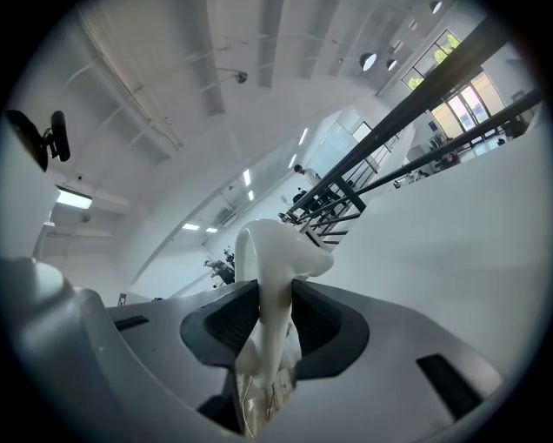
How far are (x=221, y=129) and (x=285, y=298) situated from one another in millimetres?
3184

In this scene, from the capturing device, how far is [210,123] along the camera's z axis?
227.0 cm

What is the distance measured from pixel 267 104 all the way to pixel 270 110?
0.725 ft

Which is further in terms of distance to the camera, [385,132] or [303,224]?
[303,224]

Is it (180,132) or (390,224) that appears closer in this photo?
(390,224)

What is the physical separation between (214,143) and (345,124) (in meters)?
5.248

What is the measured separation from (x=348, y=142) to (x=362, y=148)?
5701 millimetres

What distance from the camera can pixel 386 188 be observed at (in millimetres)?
2494

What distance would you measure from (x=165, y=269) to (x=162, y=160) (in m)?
3.171

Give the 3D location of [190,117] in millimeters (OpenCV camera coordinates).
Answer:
(-1620, -1957, 1816)

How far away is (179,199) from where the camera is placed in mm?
2096

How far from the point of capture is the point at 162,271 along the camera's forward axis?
303.8cm

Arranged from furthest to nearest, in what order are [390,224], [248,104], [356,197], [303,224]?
[248,104] > [303,224] > [356,197] > [390,224]

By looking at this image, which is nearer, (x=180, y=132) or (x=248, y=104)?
(x=180, y=132)

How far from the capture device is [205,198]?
7.177 feet

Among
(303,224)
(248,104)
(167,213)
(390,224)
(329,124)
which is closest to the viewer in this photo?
(390,224)

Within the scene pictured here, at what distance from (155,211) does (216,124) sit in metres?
2.201

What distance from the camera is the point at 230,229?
563.5 cm

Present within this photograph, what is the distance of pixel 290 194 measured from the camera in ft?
19.054

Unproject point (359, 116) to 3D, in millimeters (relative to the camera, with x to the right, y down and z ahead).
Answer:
(2964, -3757, 3445)

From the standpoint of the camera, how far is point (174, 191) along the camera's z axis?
208.1 centimetres

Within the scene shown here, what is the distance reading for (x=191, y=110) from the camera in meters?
1.732

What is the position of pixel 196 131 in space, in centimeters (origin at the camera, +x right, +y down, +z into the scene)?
(-165.4, -184.8, 216.1)
